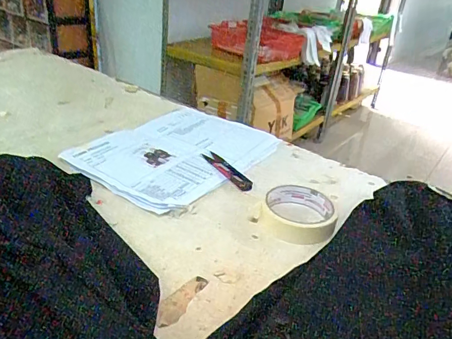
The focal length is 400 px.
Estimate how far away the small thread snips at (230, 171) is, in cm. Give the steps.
Opposite edges: (203, 154), (248, 191)
Real size ≈ 8.4 cm
Size in the image = √((248 - 203)² + (191 - 154)²) = 58 px
Depth = focal length · real size / size in the image = 400 · 8.4 / 58 = 57.9 cm
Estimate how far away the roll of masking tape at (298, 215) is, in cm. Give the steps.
Opposite edges: (260, 215), (337, 215)
Real size ≈ 9.2 cm
Size in the image = 337 - 260 = 77 px
Depth = focal length · real size / size in the image = 400 · 9.2 / 77 = 47.8 cm
